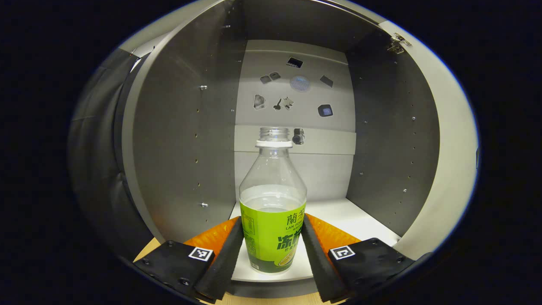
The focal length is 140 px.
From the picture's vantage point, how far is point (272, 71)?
13.55 inches

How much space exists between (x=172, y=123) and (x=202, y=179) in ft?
0.330

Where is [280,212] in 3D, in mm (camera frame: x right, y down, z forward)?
(7, 52, 95)

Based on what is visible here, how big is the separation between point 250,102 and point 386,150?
379 mm

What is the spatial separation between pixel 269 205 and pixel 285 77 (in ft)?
1.281

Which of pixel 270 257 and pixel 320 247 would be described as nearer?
pixel 320 247

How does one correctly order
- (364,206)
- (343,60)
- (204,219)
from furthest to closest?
(343,60) → (364,206) → (204,219)

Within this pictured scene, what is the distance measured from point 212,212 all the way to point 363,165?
1.268 ft

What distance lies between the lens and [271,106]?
356mm

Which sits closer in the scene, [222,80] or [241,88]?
[222,80]

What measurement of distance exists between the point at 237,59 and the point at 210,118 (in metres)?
0.237

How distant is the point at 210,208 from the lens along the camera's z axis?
18.5cm

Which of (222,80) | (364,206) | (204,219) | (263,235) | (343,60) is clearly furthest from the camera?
(343,60)

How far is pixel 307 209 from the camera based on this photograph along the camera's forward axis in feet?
1.084

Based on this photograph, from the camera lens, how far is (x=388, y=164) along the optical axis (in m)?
0.226

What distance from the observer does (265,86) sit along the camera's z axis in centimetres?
35.0

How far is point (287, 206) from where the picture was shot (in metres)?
0.098

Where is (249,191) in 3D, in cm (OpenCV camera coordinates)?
(-1.8, 3.6, 10.7)

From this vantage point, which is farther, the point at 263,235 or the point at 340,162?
the point at 340,162

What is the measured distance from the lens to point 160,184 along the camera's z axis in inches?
3.20

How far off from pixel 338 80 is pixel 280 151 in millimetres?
414

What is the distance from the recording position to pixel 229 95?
276 mm

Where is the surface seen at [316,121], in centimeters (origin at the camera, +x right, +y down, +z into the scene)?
(12.7, -9.8, 36.1)
